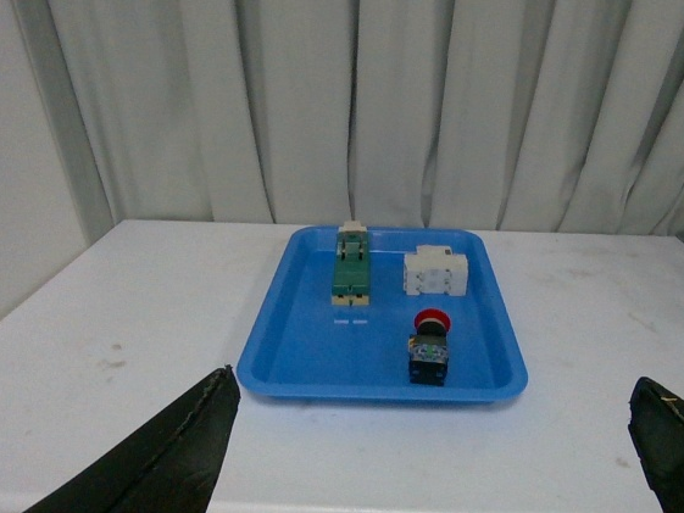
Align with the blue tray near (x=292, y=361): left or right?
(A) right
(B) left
(B) left
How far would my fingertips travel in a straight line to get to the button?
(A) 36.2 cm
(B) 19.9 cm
(A) 36.2 cm
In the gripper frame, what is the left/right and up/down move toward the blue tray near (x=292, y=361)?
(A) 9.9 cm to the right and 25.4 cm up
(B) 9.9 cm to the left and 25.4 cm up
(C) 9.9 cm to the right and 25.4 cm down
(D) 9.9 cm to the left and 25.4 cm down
(D) 9.9 cm to the left and 25.4 cm down
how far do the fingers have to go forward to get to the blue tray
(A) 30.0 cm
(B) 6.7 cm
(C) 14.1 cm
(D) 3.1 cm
(A) 30.0 cm
